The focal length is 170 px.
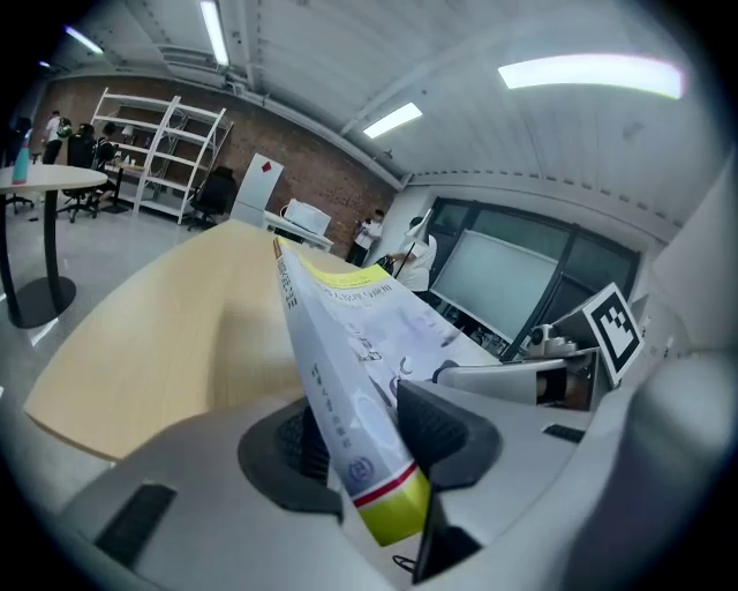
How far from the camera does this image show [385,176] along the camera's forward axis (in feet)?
10.945

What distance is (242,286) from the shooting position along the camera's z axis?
0.961ft

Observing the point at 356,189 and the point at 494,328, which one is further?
the point at 356,189

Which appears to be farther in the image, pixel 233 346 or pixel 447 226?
pixel 447 226

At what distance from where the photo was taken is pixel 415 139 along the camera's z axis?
2177 mm

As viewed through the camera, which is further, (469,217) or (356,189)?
(356,189)

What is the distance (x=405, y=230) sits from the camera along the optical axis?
3.379 meters

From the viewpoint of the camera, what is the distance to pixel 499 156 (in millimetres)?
1563

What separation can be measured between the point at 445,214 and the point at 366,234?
172.4 cm

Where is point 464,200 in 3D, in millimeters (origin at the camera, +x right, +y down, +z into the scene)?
(1810, -1807, 2776)

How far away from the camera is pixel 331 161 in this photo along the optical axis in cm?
299.9

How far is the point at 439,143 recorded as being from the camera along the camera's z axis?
2.013m

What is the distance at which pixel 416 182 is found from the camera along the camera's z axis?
3.306 meters

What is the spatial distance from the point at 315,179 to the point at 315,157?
447 mm

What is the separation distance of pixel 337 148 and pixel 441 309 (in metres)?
3.765

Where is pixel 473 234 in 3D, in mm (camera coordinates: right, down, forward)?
(1752, -1022, 2537)

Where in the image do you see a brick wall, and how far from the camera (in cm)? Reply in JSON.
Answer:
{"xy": [322, 174], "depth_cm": 307.3}

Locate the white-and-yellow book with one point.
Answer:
[346,348]

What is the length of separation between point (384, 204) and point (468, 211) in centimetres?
207.4
